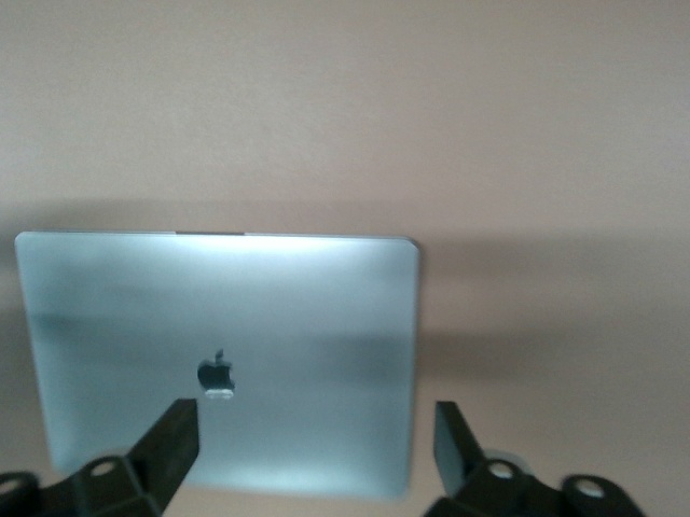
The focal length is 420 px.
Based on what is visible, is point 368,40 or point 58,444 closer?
point 368,40

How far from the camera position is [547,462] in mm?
327

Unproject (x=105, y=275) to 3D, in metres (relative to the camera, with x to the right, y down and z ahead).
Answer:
(-0.190, 0.012, 0.324)

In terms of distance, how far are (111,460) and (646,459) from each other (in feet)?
1.23

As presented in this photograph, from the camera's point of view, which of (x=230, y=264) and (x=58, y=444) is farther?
(x=58, y=444)

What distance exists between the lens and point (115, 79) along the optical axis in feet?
1.00

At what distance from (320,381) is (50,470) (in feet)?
0.86

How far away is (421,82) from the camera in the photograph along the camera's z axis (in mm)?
288

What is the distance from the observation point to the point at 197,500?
0.36m

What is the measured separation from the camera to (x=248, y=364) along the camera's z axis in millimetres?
325

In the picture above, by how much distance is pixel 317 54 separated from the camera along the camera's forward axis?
0.952ft

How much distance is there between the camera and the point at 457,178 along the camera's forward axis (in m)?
0.30

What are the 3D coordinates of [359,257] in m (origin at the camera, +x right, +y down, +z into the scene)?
(0.009, -0.002, 0.304)

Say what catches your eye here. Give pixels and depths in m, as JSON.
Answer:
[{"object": "lid", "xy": [303, 324], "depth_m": 0.316}]

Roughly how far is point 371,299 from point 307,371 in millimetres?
75

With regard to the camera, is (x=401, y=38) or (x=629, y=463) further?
(x=629, y=463)

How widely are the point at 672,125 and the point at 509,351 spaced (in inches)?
7.50

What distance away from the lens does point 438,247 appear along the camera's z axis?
305 mm
